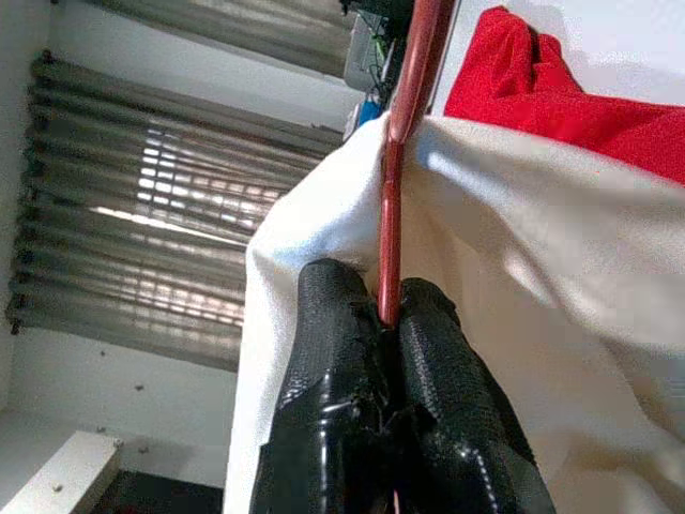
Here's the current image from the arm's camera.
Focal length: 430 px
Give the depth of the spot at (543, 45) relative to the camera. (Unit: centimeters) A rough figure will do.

About 36 centimeters from the camera.

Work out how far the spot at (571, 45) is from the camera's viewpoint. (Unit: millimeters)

About 346 millimeters from the camera.

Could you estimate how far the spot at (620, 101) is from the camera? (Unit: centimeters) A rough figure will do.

Roughly 24 centimeters from the viewpoint.

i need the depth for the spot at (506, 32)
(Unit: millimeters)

415 millimeters, roughly.

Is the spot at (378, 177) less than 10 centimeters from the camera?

Yes

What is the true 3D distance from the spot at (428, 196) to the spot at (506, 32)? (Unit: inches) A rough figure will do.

About 16 inches apart.

